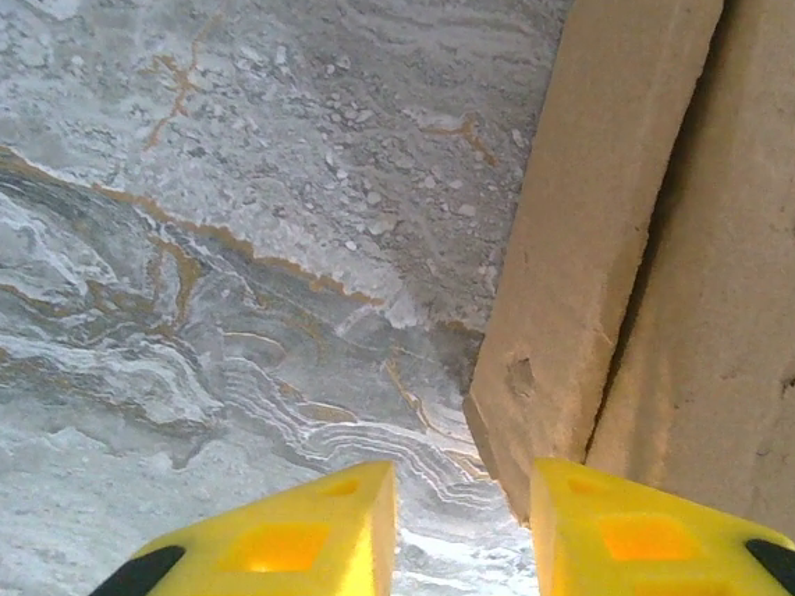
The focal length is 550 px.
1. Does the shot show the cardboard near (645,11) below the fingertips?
nope
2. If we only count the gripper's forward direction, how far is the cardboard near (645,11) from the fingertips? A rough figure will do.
approx. 4 centimeters
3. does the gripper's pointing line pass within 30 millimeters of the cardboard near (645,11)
nope
